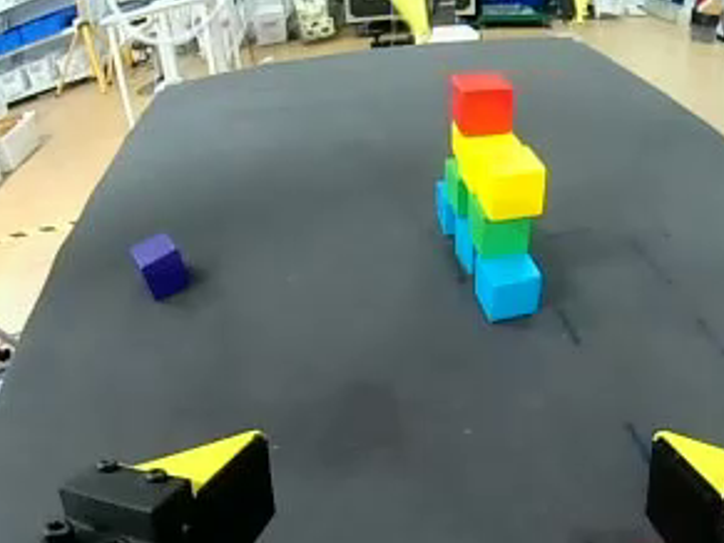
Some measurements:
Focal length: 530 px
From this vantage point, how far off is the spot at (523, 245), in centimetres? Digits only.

29.2

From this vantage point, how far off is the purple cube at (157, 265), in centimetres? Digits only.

34.2

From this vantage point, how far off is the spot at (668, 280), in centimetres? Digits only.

30.4

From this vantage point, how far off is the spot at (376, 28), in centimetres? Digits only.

356.2

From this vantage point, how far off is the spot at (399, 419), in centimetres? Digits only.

25.7

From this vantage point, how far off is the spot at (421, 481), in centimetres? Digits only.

22.8

